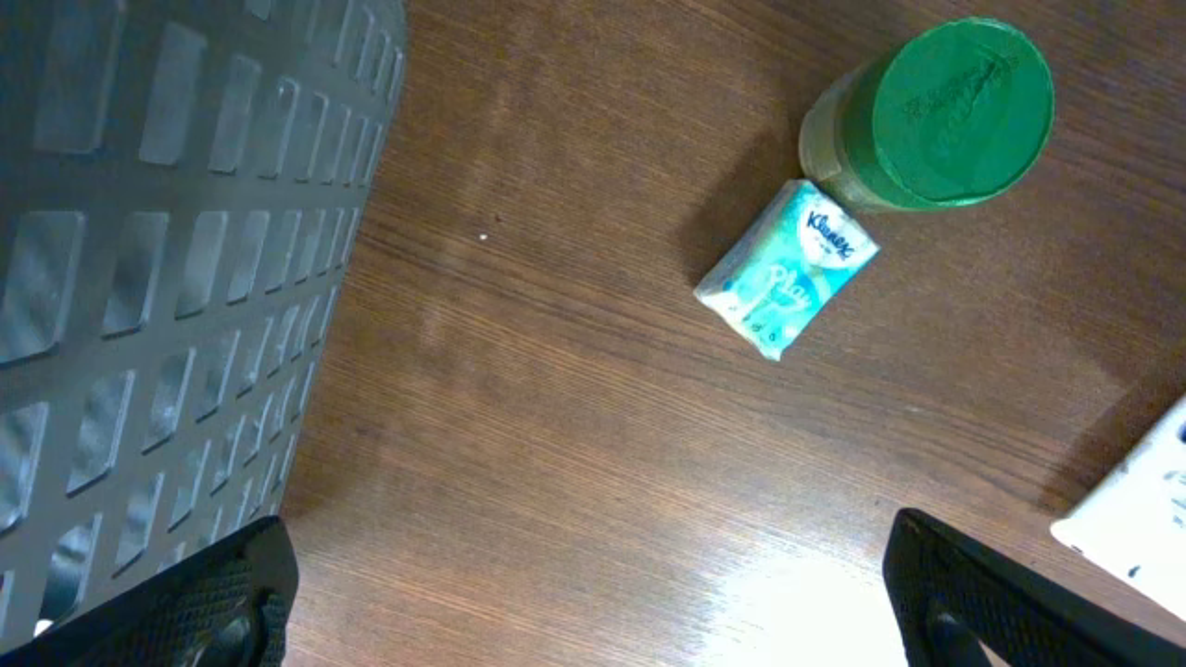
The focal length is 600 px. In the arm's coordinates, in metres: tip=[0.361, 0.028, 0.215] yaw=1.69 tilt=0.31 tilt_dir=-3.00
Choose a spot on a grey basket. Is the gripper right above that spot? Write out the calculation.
Grey basket: pixel (195, 112)
Where the gripper would land: (596, 336)
Error right in the image ≈ -0.082 m
Error up in the image ≈ 0.073 m
Image right, in the arm's axes = (cos(yaw), sin(yaw)) = (cos(1.69), sin(1.69)) = (-0.119, 0.993)
Image up, in the arm's axes = (-sin(yaw), cos(yaw)) = (-0.993, -0.119)
Move = error right × image right + error up × image up = -0.082 × (-0.119, 0.993) + 0.073 × (-0.993, -0.119) = (-0.063, -0.090) m
Goal = tip + move = (0.361, 0.028) + (-0.063, -0.090) = (0.298, -0.062) m
Length of the move = √((-0.063)² + (-0.090)²) = 0.110 m
Lined up (within 0.02 m)? 0.110 ≥ 0.02, so no
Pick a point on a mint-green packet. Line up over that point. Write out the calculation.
Mint-green packet: pixel (805, 249)
Where the gripper would land: (596, 336)
Error right in the image ≈ 0.095 m
Error up in the image ≈ 0.047 m
Image right, in the arm's axes = (cos(yaw), sin(yaw)) = (cos(1.69), sin(1.69)) = (-0.119, 0.993)
Image up, in the arm's axes = (-sin(yaw), cos(yaw)) = (-0.993, -0.119)
Move = error right × image right + error up × image up = 0.095 × (-0.119, 0.993) + 0.047 × (-0.993, -0.119) = (-0.058, 0.089) m
Goal = tip + move = (0.361, 0.028) + (-0.058, 0.089) = (0.303, 0.117) m
Length of the move = √((-0.058)² + 0.089²) = 0.106 m
Lined up before the move (within 0.02 m)? 0.106 ≥ 0.02, so no
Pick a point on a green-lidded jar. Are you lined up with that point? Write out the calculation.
Green-lidded jar: pixel (923, 132)
Where the gripper would land: (596, 336)
Error right in the image ≈ 0.118 m
Error up in the image ≈ 0.090 m
Image right, in the arm's axes = (cos(yaw), sin(yaw)) = (cos(1.69), sin(1.69)) = (-0.119, 0.993)
Image up, in the arm's axes = (-sin(yaw), cos(yaw)) = (-0.993, -0.119)
Move = error right × image right + error up × image up = 0.118 × (-0.119, 0.993) + 0.090 × (-0.993, -0.119) = (-0.103, 0.106) m
Goal = tip + move = (0.361, 0.028) + (-0.103, 0.106) = (0.258, 0.134) m
Length of the move = √((-0.103)² + 0.106²) = 0.148 m
Lined up (within 0.02 m)? 0.148 ≥ 0.02, so no
